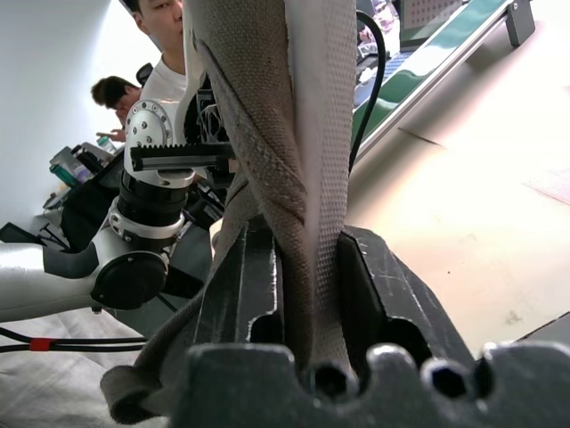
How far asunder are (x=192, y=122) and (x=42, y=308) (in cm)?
21.7

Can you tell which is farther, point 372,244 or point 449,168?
point 449,168

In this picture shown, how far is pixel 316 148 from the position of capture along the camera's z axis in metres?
0.082

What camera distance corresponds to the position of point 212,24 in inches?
3.29

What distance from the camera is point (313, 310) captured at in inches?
3.13

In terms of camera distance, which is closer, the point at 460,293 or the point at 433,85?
the point at 460,293

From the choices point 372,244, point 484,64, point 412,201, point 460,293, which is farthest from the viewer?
point 484,64

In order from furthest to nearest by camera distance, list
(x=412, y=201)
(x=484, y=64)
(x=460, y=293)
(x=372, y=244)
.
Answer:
(x=484, y=64) > (x=412, y=201) > (x=460, y=293) > (x=372, y=244)

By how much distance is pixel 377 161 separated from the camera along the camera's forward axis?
49.1cm

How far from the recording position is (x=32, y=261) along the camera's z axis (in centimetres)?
29.9

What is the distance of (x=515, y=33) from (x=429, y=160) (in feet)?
0.786

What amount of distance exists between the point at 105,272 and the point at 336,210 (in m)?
0.286

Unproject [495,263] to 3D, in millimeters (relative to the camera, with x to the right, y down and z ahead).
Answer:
(178, 41, 292)

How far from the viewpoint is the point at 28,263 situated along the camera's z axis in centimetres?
29.6

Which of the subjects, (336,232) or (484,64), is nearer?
(336,232)

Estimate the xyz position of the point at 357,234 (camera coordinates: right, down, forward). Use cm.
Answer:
(1.8, 0.5, 8.3)

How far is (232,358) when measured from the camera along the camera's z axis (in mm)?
56

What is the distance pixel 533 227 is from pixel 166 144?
31.3 centimetres

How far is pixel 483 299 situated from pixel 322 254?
0.825 feet

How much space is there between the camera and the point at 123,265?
0.311m

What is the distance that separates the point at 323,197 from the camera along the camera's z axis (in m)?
0.082

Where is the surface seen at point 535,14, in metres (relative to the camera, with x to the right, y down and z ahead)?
(0.375, -0.295, 0.517)

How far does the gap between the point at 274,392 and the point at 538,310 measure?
272mm
